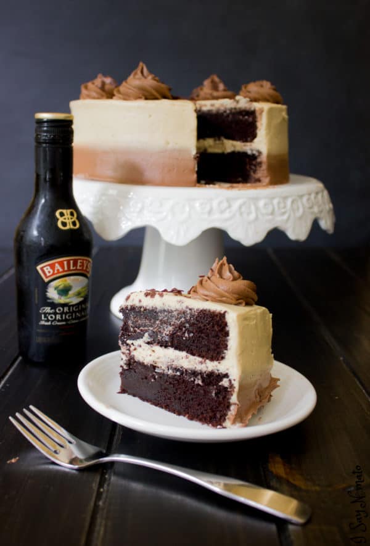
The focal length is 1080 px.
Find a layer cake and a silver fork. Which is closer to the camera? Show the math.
Layer cake: pixel (179, 133), depth ≈ 91.0 cm
Silver fork: pixel (93, 455), depth ≈ 64.8 cm
Depths: 64.8 < 91.0
Closer: silver fork
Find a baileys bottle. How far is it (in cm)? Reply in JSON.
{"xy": [53, 253], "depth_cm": 79.2}
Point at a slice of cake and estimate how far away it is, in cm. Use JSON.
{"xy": [199, 348], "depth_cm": 69.5}
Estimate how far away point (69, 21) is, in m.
1.267
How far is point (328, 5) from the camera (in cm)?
127.5
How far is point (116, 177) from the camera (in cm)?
92.2
